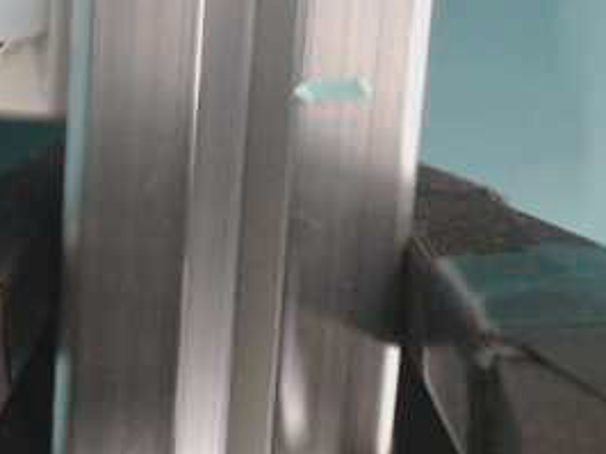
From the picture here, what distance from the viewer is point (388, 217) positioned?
11.7 centimetres

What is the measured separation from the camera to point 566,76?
168 millimetres

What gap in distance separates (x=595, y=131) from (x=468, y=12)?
0.021m

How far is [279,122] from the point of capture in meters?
0.114

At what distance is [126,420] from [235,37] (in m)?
0.032

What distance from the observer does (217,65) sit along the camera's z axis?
113 mm

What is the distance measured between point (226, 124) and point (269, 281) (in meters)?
0.013

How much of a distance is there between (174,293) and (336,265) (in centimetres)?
1.3

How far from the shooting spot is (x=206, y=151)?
11.4cm

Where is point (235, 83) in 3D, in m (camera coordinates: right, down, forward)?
(-0.005, -0.011, 0.113)

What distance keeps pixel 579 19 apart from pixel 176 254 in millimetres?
71

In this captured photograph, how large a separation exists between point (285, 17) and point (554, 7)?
62 mm

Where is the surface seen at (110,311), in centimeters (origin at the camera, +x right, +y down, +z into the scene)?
(-1.5, 0.7, 11.5)

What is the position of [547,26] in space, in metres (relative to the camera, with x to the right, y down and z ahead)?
(0.028, -0.023, 0.166)

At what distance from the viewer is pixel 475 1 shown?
0.164 m

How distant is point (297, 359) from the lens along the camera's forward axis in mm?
118

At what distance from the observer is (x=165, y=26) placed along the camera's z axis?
11.0 cm

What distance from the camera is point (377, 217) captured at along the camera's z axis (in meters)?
0.117
